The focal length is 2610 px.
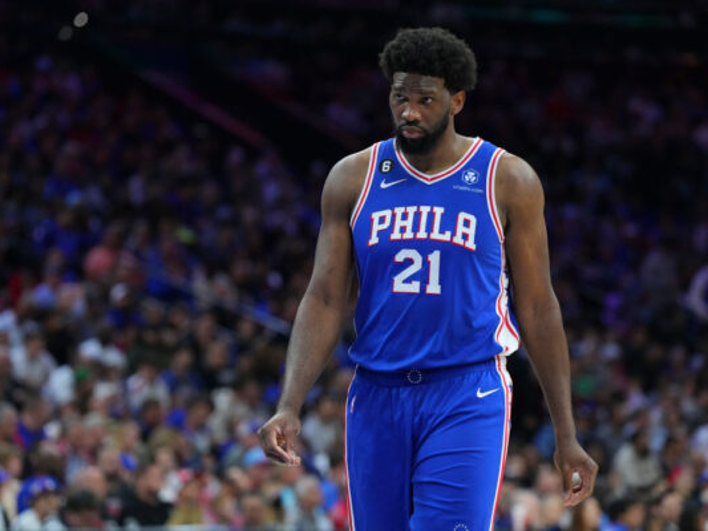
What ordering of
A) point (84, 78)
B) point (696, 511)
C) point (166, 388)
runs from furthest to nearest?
1. point (84, 78)
2. point (166, 388)
3. point (696, 511)

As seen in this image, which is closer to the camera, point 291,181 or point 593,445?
point 593,445

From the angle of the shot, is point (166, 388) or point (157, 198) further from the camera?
point (157, 198)

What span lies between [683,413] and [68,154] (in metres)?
8.09

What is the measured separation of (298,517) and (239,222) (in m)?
13.9

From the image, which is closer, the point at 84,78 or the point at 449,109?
the point at 449,109

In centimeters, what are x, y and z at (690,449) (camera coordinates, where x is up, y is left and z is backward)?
(-184, -337, -2615)

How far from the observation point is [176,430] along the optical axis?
70.0 feet

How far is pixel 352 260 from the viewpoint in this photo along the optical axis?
9.52 metres

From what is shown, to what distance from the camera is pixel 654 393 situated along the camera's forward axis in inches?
1183

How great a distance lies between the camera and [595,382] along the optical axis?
2913cm

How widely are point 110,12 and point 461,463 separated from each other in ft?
122

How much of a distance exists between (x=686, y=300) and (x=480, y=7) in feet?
51.9

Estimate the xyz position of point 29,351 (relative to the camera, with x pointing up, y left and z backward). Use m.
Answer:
(-0.73, 2.78, -22.35)

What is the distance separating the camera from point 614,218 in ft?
127

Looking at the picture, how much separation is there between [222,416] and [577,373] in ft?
22.8

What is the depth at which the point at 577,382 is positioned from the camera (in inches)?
1139

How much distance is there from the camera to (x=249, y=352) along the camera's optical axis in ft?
86.0

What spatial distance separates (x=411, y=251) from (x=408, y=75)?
2.01 feet

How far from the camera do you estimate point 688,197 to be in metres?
40.2

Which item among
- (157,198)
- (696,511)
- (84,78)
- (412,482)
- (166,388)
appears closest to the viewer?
(412,482)

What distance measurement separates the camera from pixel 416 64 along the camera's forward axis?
29.6ft

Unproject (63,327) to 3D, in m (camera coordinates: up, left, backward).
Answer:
(-0.56, 2.62, -23.49)
